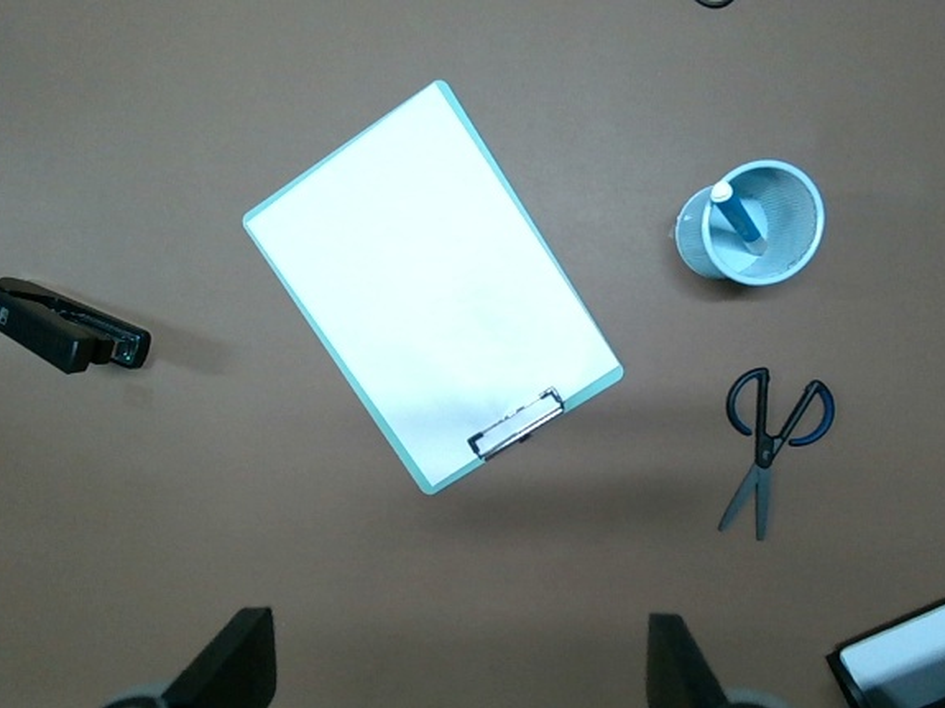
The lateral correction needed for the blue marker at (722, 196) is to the right.
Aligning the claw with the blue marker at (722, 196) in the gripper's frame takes 0.165 m to the right and 0.168 m up.
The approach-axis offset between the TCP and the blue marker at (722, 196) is 0.303 m.
